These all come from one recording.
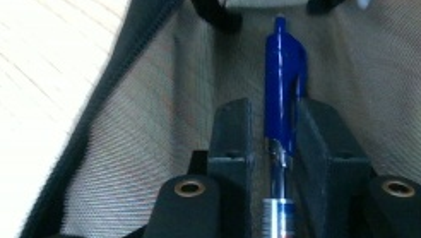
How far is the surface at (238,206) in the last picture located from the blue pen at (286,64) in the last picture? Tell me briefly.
Around 69 millimeters, point to point.

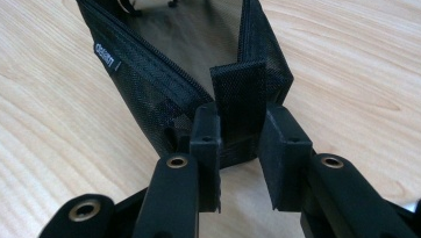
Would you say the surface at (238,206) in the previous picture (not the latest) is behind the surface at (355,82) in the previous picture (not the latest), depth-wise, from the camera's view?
Nope

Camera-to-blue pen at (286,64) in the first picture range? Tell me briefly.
Approximately 131 millimeters.

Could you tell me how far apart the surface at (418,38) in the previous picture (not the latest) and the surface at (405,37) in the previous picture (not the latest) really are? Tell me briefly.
About 6 millimeters, straight-line.

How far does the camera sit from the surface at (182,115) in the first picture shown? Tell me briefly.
It's 155 millimeters away.

